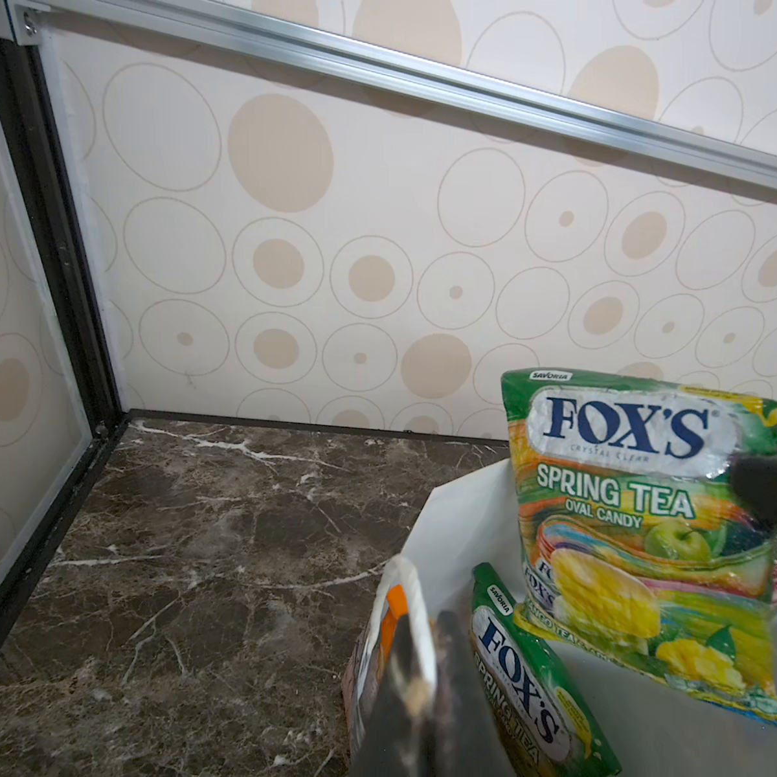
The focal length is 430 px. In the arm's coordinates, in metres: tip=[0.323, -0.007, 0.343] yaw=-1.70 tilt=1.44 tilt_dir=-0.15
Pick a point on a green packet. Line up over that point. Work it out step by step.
Green packet: at (520, 675)
Where the gripper would land: (422, 639)
Error right in the image ~ 0.063 m
Error up in the image ~ 0.040 m, after correcting for the viewing angle (in raw pixels, the point is below the landing spot)
Image right, in the arm's axes = (cos(yaw), sin(yaw)) = (cos(-1.70), sin(-1.70)) = (-0.129, -0.992)
Image up, in the arm's axes = (-sin(yaw), cos(yaw)) = (0.992, -0.129)
Move = error right * image right + error up * image up = 0.063 * (-0.129, -0.992) + 0.040 * (0.992, -0.129) = (0.032, -0.068) m
Goal = tip + move = (0.323, -0.007) + (0.032, -0.068) = (0.355, -0.075) m
Length of the move = sqrt(0.032**2 + (-0.068)**2) = 0.075 m
Lined up before moving (within 0.02 m)? 0.075 >= 0.02, so no
